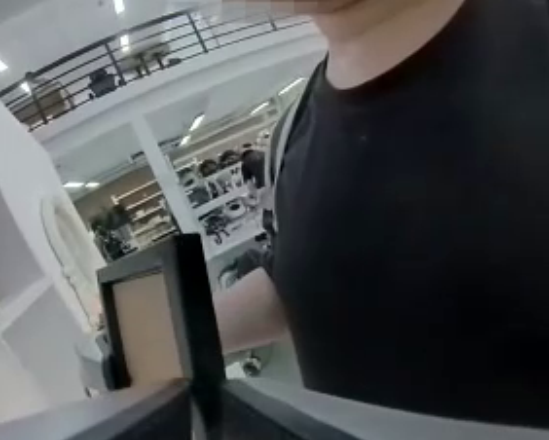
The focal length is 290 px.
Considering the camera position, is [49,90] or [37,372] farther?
[49,90]

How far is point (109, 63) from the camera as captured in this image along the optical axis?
3.641 metres

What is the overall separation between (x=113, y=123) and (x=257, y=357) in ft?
11.348

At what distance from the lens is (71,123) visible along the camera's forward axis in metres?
3.298

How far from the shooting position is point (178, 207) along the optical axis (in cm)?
384.0

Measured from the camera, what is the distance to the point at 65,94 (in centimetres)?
347.7

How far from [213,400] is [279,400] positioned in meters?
0.027

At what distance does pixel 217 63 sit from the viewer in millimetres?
3953

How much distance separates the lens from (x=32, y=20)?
10.255ft

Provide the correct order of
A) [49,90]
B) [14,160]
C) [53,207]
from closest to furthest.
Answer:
[14,160], [53,207], [49,90]

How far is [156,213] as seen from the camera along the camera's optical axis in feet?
13.818

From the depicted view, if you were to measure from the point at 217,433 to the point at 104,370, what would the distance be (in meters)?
0.108

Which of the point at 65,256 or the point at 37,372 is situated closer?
the point at 37,372

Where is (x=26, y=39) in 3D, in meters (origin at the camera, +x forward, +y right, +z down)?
(3.370, -3.858, -3.129)

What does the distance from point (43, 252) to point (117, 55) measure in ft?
12.711

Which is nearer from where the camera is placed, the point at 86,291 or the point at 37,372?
the point at 37,372

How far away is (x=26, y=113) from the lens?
3.258 meters

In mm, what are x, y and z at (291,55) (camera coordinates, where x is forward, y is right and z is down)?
(4304, 327, -2506)

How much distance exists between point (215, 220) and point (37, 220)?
301.2 cm

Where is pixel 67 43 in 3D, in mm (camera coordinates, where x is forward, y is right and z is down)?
(3833, -3328, -3126)

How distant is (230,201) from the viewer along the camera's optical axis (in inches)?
167.65

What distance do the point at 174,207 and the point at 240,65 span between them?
229.4cm

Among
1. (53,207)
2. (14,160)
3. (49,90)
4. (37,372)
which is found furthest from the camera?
(49,90)
